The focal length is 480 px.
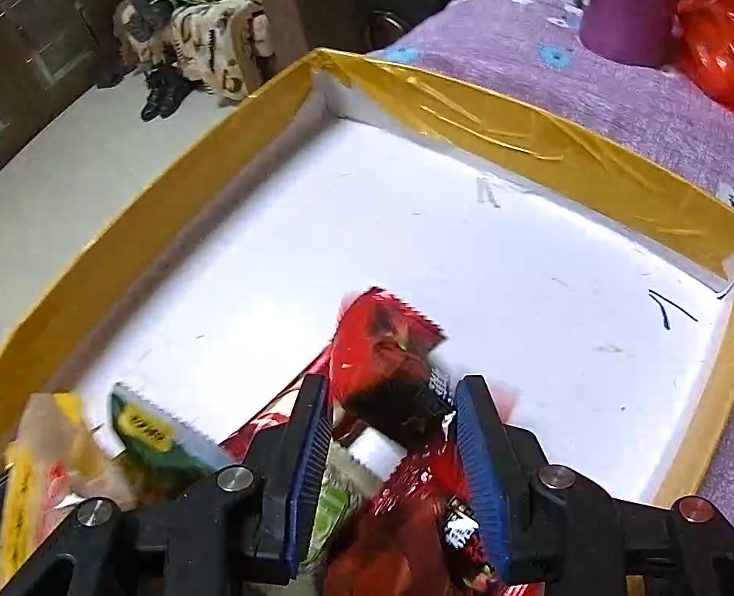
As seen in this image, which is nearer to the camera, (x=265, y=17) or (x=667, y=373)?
(x=667, y=373)

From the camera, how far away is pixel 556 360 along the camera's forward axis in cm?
16.6

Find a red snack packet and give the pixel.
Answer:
(387, 357)

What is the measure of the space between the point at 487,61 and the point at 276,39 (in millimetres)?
1224

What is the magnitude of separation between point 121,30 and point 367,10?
143.2 cm

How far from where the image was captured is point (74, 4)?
2025mm

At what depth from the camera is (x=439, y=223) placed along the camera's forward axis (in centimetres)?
20.6

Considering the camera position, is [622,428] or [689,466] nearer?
[689,466]

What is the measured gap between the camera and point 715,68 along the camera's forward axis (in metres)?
0.20

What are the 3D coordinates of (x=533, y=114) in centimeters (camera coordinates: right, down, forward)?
(6.8, -7.5, 17.7)

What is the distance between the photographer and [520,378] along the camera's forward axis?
0.17 metres

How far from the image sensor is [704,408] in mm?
124

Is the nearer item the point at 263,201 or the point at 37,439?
the point at 37,439

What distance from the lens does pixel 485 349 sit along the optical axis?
174 mm

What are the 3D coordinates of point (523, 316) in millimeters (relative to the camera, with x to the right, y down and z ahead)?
(60, 8, 177)

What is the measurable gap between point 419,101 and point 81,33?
3.02 meters

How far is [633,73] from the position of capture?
23.7cm

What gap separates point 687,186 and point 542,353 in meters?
0.09
